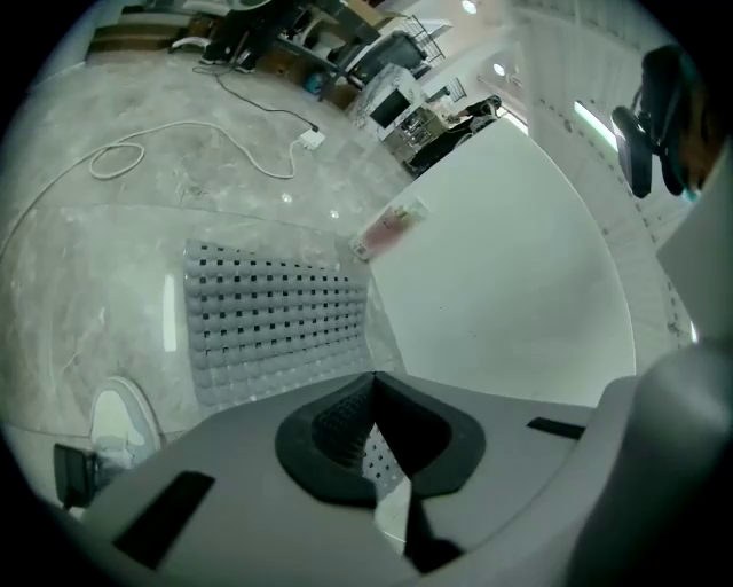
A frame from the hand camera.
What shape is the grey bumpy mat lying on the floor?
The mat is roughly rectangular.

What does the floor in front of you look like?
It is a shiny, pale grey floor with a marbled look.

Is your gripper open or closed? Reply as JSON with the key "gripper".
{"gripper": "open"}

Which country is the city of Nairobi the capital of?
Nairobi is the capital of Kenya.

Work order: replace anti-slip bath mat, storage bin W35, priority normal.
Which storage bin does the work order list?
Bin W35.

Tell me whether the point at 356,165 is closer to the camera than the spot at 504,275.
no

